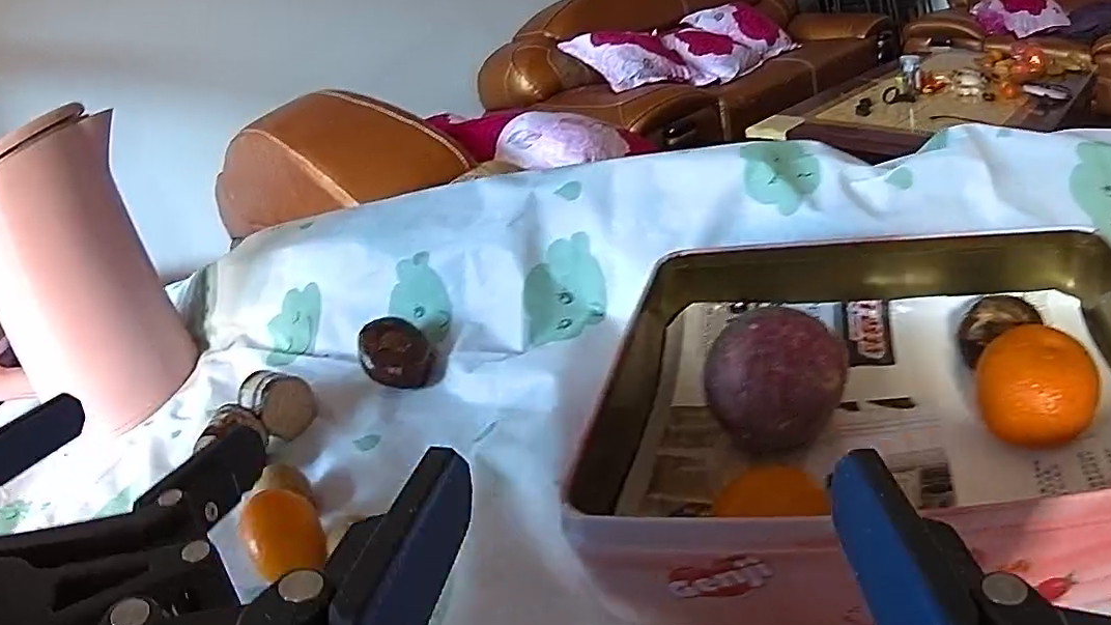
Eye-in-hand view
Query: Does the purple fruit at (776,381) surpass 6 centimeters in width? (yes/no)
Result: No.
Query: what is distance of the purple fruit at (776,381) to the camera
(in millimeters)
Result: 200 millimeters.
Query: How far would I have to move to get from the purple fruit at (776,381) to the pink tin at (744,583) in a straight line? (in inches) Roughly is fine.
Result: 3 inches.
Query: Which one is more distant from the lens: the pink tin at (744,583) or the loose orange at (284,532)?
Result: The loose orange.
